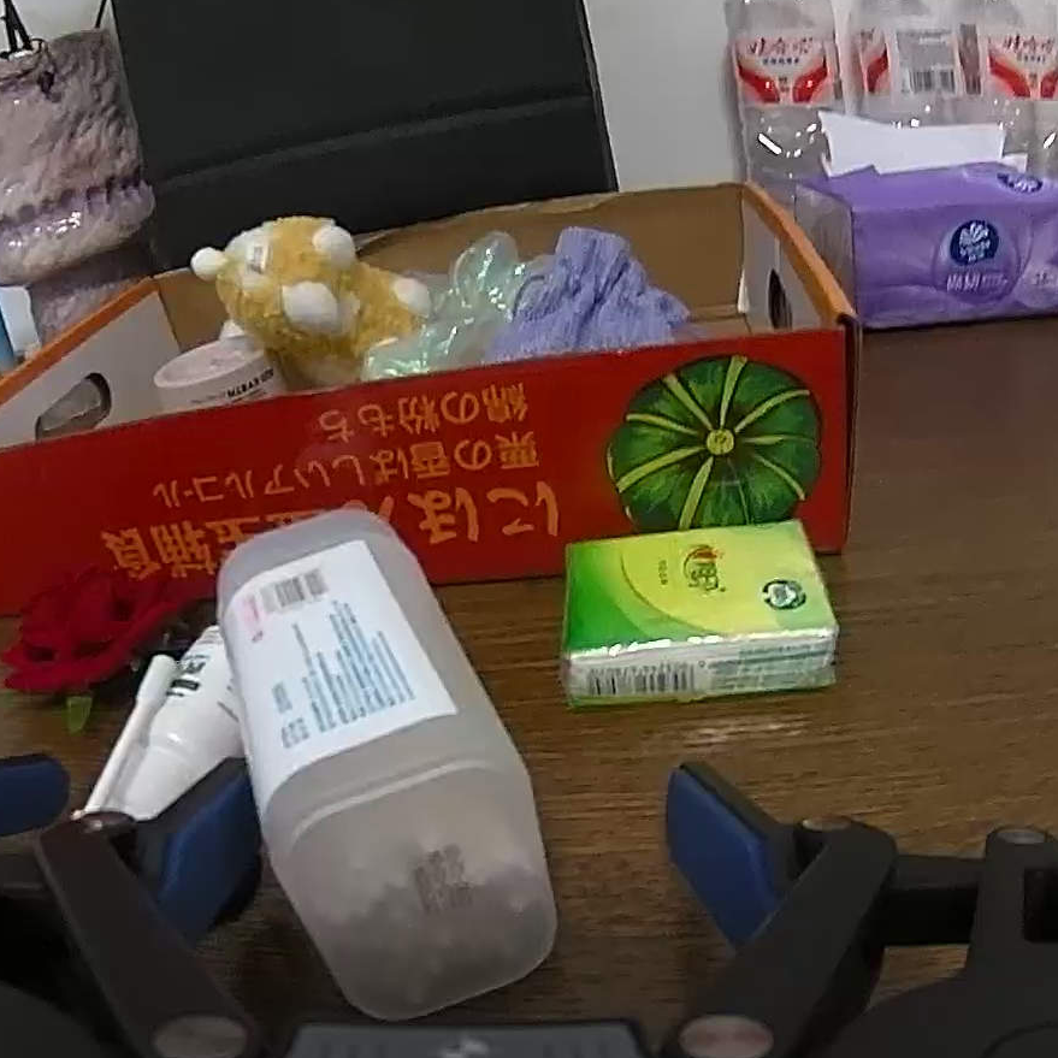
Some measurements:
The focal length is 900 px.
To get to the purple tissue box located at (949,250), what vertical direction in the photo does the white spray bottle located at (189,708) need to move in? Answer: up
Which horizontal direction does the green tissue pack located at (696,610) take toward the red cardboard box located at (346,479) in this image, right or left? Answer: left
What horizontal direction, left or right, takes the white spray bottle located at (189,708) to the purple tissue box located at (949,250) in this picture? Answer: right
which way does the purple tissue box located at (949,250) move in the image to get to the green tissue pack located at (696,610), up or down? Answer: down
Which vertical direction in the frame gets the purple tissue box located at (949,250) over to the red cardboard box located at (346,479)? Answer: down
